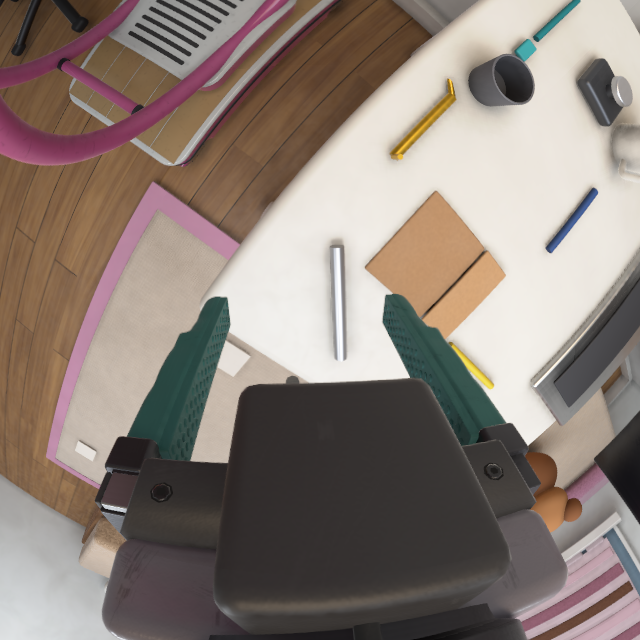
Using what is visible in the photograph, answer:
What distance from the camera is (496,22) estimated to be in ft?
0.737

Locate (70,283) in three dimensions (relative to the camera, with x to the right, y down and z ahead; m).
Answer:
(-1.011, -0.148, 1.043)

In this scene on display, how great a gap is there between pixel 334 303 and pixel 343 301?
0.010 meters

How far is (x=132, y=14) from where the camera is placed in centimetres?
46.6

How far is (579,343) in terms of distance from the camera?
433 mm

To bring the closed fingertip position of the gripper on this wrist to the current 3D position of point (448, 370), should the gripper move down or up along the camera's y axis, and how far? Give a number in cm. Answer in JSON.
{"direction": "down", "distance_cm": 2.3}

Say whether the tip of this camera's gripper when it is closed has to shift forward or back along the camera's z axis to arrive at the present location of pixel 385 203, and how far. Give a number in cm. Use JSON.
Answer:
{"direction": "forward", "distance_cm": 15.7}

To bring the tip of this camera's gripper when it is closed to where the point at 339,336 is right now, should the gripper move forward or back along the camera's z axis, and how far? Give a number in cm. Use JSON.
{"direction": "forward", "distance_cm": 20.8}

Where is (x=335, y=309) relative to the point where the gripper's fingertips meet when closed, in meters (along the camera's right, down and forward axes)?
(0.024, -0.006, 0.193)

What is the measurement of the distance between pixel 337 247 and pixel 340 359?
0.451 feet

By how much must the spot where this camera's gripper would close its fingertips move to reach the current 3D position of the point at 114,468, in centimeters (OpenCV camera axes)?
(-4.3, 4.2, -10.6)

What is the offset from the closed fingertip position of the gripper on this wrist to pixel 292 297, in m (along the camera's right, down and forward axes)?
(-0.024, -0.020, 0.197)

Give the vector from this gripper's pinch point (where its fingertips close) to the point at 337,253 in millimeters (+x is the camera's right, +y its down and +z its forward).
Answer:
(25, -63, 162)

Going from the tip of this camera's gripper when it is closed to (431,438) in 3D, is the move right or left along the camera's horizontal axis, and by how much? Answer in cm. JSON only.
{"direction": "right", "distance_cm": 2.2}

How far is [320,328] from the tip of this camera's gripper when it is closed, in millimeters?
219

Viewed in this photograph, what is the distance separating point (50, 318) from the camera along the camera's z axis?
1095mm

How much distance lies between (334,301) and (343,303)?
0.40 inches

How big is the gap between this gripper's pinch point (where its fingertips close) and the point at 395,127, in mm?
242

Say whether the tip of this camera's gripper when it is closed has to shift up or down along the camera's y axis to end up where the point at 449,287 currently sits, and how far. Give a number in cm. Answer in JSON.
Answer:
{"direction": "up", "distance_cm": 3.5}

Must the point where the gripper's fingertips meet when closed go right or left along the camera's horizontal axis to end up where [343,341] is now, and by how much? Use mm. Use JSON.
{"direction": "right", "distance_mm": 34}
